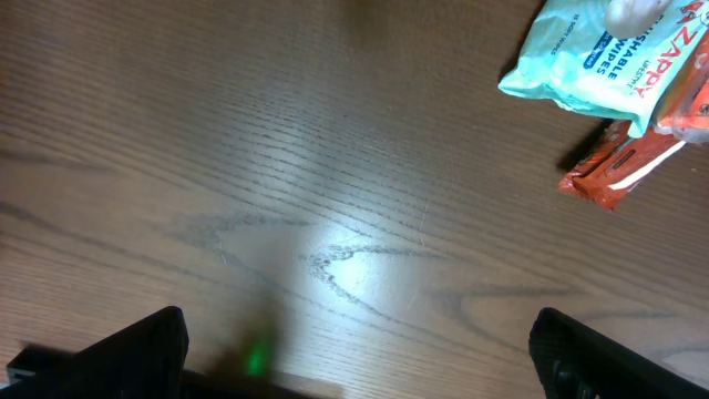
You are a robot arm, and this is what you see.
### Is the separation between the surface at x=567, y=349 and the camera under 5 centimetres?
nope

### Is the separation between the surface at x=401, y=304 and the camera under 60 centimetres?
yep

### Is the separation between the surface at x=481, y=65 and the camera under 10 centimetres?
nope

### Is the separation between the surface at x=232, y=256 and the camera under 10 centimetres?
nope

